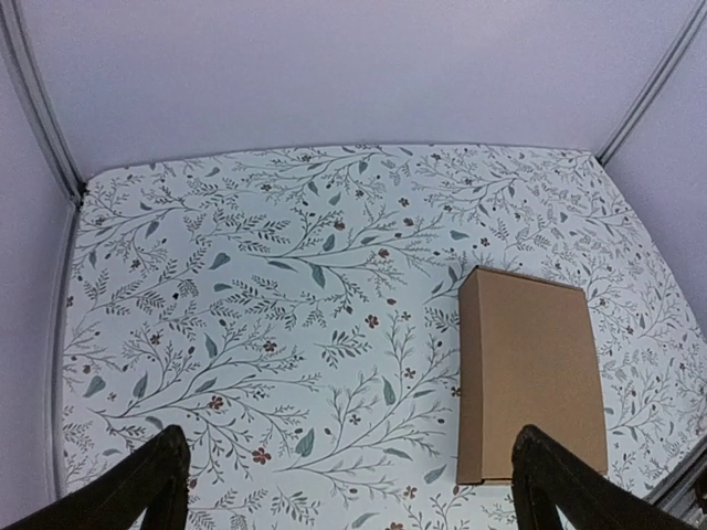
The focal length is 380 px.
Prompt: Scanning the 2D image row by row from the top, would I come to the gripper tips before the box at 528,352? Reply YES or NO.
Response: NO.

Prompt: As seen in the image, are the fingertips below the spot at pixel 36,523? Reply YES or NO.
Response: NO.

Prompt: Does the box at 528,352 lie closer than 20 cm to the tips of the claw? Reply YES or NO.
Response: NO.

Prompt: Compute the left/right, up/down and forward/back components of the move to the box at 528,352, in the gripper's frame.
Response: 20.8 cm right; 18.0 cm down; 25.6 cm forward.

